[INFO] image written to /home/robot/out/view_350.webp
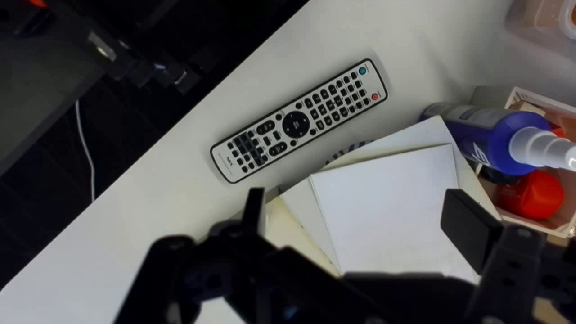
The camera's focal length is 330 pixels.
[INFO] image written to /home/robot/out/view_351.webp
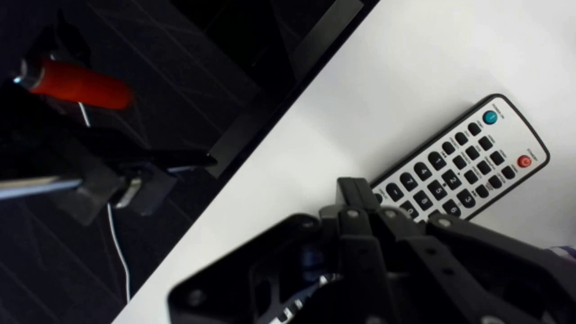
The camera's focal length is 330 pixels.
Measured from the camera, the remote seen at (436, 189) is 20.1 cm away.
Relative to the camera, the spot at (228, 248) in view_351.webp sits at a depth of 21.9 cm.
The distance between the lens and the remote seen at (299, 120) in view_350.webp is 37.6 cm.
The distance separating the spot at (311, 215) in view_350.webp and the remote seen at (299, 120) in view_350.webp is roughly 10.7 cm.
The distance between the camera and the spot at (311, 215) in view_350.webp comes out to 36.0 cm.
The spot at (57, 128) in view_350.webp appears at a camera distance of 102.6 cm.
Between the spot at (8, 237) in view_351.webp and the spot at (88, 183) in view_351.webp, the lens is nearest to the spot at (88, 183) in view_351.webp.
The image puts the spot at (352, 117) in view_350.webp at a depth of 37.6 cm.
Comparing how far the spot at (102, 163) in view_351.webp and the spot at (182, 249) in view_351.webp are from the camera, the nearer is the spot at (102, 163) in view_351.webp.
